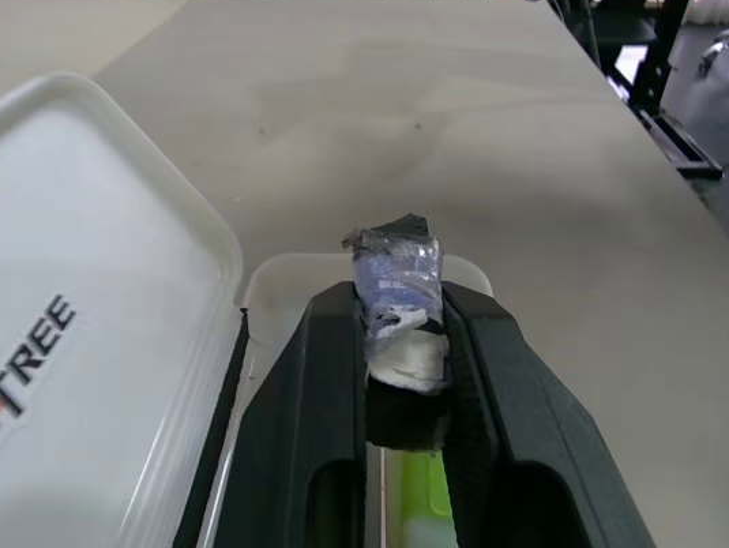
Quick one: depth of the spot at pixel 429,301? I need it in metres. The estimated depth of the spot at pixel 429,301 from the camera is 0.086 metres.
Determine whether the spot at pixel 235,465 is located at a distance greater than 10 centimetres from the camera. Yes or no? No
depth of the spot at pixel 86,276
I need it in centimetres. The spot at pixel 86,276 is at a depth of 12.6 centimetres.
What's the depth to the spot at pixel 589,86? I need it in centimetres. In camera coordinates, the spot at pixel 589,86 has a depth of 36.7 centimetres.
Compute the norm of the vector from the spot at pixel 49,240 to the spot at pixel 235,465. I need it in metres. The Euclidean distance from the spot at pixel 49,240 to the spot at pixel 235,465 measures 0.087 metres.
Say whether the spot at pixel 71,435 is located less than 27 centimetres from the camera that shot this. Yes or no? Yes
